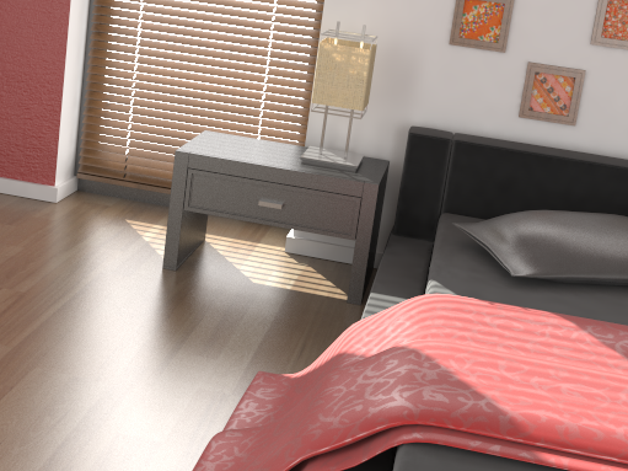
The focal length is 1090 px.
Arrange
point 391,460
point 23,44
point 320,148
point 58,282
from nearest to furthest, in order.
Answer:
point 391,460
point 58,282
point 320,148
point 23,44

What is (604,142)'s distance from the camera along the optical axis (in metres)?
3.88

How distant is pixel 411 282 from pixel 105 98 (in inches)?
65.9

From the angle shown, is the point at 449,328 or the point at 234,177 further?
the point at 234,177

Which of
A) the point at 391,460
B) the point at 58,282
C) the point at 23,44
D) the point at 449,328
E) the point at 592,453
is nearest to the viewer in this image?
the point at 592,453

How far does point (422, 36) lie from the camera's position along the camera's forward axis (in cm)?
388

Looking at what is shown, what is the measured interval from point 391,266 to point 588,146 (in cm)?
90

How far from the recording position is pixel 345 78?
366 cm

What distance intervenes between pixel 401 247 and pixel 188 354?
960 mm

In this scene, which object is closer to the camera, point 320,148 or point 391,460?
point 391,460

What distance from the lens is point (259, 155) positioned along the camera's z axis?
3.77 m

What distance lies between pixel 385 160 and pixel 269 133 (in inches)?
23.4

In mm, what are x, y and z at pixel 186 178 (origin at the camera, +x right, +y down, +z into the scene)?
(-435, -193, 3694)

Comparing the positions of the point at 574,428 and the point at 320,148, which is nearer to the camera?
the point at 574,428

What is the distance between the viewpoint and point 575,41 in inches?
150

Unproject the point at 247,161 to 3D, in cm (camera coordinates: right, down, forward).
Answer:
(-22, -25, 366)

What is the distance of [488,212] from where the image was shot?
3.82 metres

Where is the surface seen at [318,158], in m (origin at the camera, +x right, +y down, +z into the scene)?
(0.02, -0.27, 3.77)

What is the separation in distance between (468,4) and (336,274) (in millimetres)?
1080

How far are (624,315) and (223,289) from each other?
52.3 inches

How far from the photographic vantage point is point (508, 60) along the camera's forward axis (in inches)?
152

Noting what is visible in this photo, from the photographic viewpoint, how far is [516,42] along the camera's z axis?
3835 millimetres

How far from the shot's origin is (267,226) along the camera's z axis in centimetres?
445
